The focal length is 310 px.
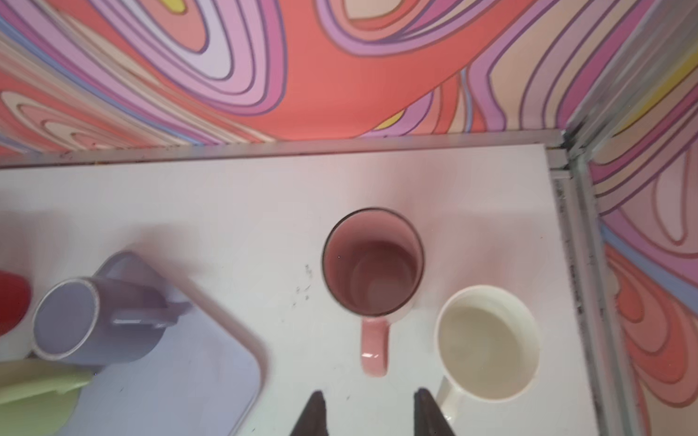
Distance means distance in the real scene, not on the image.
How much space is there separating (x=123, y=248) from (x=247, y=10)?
0.335 meters

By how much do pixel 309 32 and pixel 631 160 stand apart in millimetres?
376

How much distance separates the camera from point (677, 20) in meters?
0.263

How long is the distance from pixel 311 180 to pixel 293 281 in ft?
0.427

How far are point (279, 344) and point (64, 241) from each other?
353mm

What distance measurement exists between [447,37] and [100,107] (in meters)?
0.460

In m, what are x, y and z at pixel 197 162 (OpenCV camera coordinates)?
(-0.221, -0.075, 0.474)

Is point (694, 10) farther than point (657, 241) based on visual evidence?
No

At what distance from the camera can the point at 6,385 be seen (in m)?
0.313

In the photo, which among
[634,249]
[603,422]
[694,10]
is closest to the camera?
[694,10]

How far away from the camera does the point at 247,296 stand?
39.0cm

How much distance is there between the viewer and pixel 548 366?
12.14 inches

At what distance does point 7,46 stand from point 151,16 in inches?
7.43

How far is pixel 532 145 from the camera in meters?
0.398

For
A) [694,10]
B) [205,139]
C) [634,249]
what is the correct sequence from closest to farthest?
[694,10] < [634,249] < [205,139]

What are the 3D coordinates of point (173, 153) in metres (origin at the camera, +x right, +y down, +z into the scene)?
(-0.271, -0.094, 0.505)

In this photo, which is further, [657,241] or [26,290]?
[26,290]

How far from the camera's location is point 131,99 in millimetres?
435

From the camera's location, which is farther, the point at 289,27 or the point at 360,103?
the point at 360,103

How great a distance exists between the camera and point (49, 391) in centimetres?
35.1

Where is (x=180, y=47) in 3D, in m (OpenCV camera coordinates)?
(-0.184, -0.175, 0.360)

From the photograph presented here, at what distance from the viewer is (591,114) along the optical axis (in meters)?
0.369

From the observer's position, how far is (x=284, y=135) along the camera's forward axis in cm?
47.5
